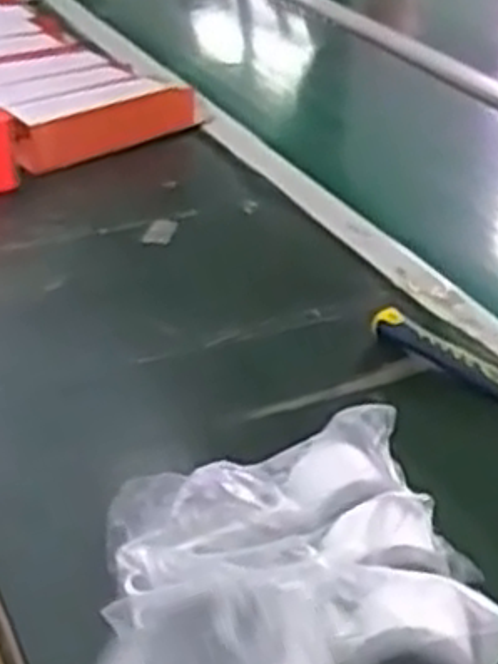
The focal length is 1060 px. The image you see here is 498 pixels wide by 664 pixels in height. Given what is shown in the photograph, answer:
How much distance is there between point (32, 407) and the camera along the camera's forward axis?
755mm

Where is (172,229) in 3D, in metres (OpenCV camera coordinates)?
(-0.072, -0.093, 1.014)

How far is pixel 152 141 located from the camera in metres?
1.206

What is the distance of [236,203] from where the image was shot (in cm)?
105.9

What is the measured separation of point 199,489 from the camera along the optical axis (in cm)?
57.1

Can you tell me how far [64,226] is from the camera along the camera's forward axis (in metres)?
1.026

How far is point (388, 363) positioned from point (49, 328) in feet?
0.880

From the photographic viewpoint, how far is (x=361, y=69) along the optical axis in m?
2.049

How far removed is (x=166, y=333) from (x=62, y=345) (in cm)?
8.1

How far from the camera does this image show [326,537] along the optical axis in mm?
555

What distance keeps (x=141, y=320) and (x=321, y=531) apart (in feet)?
1.104

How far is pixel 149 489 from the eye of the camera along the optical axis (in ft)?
1.913

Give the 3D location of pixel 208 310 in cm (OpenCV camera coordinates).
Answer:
(-3.4, -1.6, 87.4)

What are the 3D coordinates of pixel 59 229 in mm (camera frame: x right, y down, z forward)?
(-180, -94, 1020)

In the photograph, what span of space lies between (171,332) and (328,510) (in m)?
0.301

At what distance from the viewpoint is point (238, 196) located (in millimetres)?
1079

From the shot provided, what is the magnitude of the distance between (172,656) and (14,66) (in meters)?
1.042
